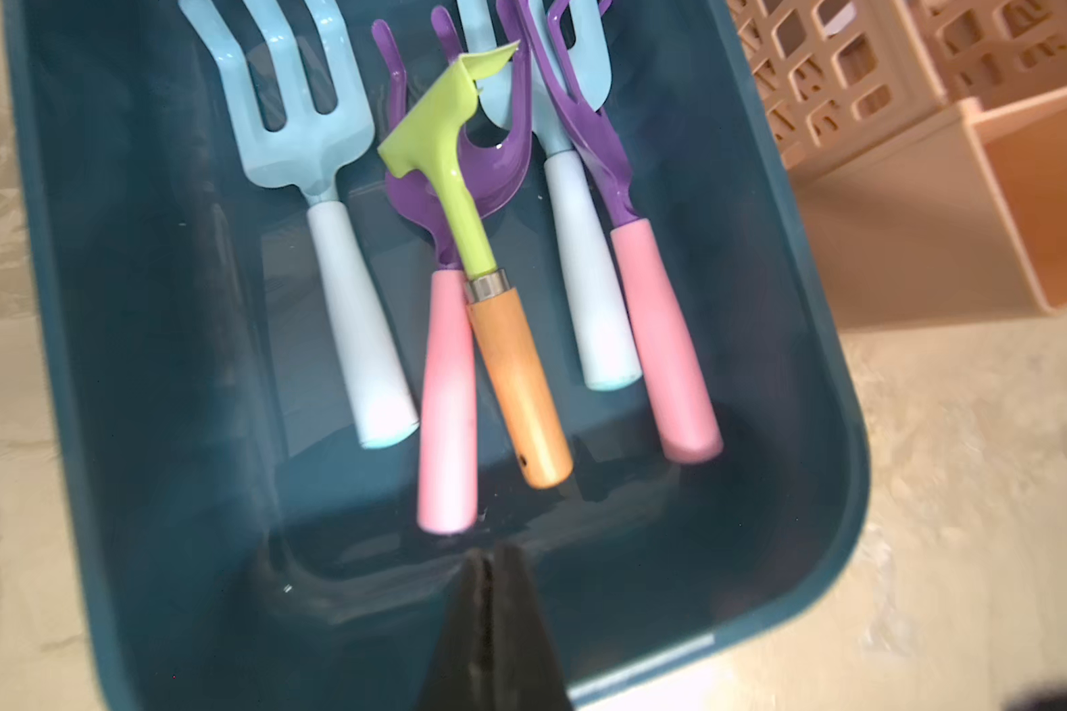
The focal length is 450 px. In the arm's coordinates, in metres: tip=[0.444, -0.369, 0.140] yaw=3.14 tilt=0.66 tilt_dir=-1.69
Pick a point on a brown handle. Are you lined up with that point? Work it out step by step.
Brown handle: pixel (500, 325)
Where the gripper would land, going straight down: (479, 493)
Gap right in the picture ≈ 0.007 m
Gap up in the picture ≈ 0.061 m
Picture right, in the arm's axes = (cos(yaw), sin(yaw)) = (cos(3.14), sin(3.14)) = (-1.000, 0.002)
Picture up, in the arm's axes = (-sin(yaw), cos(yaw)) = (-0.002, -1.000)
Move = gap right × picture right + gap up × picture up = 0.007 × (-1.000, 0.002) + 0.061 × (-0.002, -1.000) = (-0.007, -0.061) m
Target = tip + move = (0.444, -0.369) + (-0.007, -0.061) = (0.437, -0.430) m
Distance to move = √((-0.007)² + (-0.061)²) = 0.061 m
Lined up (within 0.02 m)? 0.061 ≥ 0.02, so no
